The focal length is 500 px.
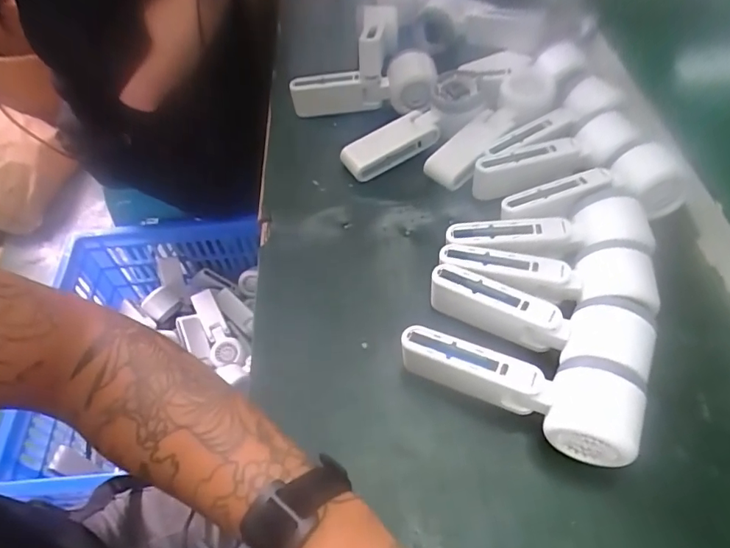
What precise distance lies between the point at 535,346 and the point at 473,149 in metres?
0.20

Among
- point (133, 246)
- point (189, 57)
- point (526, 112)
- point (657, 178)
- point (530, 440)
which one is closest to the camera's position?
point (530, 440)

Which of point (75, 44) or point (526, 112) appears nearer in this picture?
point (526, 112)

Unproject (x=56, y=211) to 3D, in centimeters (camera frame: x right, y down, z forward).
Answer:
(-78.9, -15.9, 128.9)

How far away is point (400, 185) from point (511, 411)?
24.1cm

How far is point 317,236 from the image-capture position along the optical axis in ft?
1.55

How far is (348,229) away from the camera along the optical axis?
0.47 meters

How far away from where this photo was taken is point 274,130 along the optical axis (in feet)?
2.06

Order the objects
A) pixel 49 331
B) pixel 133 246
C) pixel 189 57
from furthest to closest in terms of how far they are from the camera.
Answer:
pixel 133 246 → pixel 189 57 → pixel 49 331

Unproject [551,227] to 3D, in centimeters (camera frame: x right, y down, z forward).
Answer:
(15.5, -3.9, 41.8)

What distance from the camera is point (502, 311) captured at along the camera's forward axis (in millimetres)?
375

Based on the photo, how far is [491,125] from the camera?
1.622 ft

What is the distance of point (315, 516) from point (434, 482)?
108 mm

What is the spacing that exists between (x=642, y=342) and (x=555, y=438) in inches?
3.53

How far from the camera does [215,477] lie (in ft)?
0.93

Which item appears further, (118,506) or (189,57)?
(189,57)

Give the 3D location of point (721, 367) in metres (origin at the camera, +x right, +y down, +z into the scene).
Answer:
(0.270, 0.071, 0.381)

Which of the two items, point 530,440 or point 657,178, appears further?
point 657,178

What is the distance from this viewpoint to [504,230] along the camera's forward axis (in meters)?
0.42

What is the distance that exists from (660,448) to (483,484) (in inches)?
5.05

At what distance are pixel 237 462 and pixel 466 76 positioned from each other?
413 mm

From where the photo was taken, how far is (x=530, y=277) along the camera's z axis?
0.39 m

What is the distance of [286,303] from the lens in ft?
1.47
